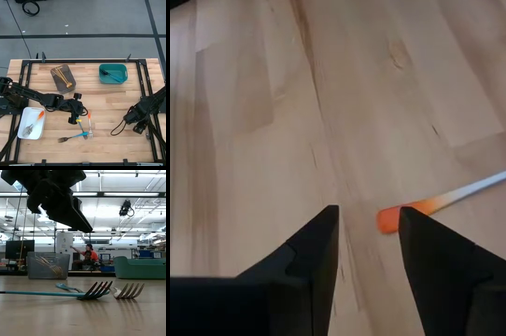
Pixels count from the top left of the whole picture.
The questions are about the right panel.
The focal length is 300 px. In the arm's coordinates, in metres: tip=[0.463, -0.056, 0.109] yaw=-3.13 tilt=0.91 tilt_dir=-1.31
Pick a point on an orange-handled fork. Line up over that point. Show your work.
Orange-handled fork: at (484, 185)
Going straight down, the gripper lands at: (412, 277)
Error right in the image ≈ 0.056 m
Error up in the image ≈ 0.054 m
Image right, in the arm's axes = (cos(yaw), sin(yaw)) = (cos(-3.13), sin(-3.13)) = (-1.000, -0.012)
Image up, in the arm's axes = (-sin(yaw), cos(yaw)) = (0.012, -1.000)
Move = error right * image right + error up * image up = 0.056 * (-1.000, -0.012) + 0.054 * (0.012, -1.000) = (-0.055, -0.055) m
New position = tip + move = (0.463, -0.056) + (-0.055, -0.055) = (0.408, -0.111) m
Length of the move = sqrt((-0.055)^2 + (-0.055)^2) = 0.078 m
Lined up before moving (within 0.02 m)? 0.078 >= 0.02, so no
